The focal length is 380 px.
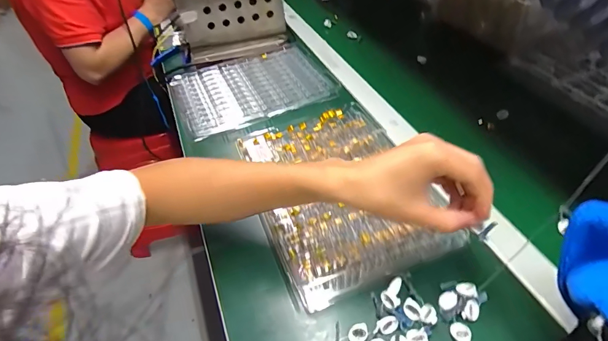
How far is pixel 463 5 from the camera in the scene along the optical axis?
0.794 metres

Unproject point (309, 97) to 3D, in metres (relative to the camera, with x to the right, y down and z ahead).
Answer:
(0.010, -0.124, 0.645)

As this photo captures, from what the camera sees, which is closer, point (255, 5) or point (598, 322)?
point (598, 322)

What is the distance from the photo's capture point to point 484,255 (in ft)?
1.281

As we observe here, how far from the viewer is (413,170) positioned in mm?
319

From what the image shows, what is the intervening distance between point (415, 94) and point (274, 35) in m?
0.385

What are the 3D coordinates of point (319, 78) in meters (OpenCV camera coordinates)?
(0.028, -0.167, 0.691)

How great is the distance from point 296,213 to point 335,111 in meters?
0.205

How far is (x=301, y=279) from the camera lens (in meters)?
0.396

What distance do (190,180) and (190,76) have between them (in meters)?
0.406

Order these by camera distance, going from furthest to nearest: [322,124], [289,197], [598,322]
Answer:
[322,124] → [289,197] → [598,322]

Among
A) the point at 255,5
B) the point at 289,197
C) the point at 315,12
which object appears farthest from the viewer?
the point at 315,12

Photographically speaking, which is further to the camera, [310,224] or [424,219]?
[310,224]

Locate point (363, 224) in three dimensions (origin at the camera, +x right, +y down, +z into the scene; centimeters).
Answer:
(6.8, 6.2, 43.8)

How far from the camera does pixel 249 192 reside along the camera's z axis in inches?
15.16

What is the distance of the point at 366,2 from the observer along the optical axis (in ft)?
4.052

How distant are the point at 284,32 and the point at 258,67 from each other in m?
0.142

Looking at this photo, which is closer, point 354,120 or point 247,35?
point 354,120

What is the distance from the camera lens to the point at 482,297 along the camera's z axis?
0.375 meters

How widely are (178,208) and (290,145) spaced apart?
0.185m

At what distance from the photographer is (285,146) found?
20.92 inches

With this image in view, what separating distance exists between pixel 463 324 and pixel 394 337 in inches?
2.59

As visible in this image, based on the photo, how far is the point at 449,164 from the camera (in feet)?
1.041
